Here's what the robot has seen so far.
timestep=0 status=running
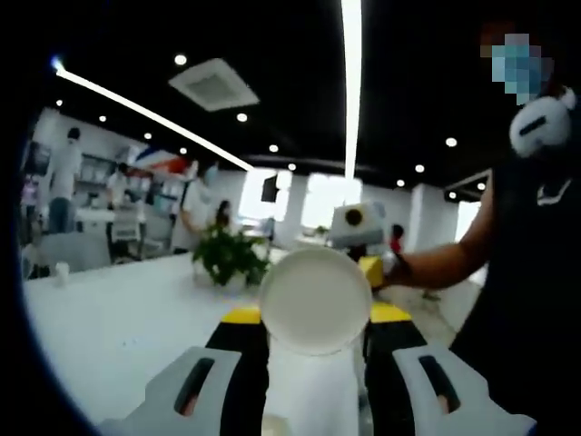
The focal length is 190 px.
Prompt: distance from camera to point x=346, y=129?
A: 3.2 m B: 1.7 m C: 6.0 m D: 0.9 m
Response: A

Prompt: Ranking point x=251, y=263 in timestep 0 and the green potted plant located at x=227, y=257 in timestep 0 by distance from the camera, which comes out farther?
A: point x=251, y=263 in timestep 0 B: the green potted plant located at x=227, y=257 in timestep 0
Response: A

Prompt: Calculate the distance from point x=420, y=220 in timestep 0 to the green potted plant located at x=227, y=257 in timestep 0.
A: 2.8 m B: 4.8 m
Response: B

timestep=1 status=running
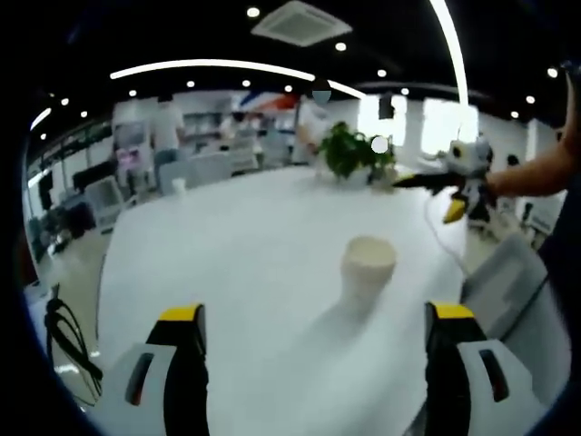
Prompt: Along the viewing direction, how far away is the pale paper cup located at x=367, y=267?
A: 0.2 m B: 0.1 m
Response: A

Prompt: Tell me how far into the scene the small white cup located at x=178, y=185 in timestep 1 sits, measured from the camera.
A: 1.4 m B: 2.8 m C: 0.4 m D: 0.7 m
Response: D

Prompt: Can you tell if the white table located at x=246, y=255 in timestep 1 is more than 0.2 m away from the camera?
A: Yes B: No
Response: A

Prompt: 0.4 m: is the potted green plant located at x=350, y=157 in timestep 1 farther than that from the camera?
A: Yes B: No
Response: A

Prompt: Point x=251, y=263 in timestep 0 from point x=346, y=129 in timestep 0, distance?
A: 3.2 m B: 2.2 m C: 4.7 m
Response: A

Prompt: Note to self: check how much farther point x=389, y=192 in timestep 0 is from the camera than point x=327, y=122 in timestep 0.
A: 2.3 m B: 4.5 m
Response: A

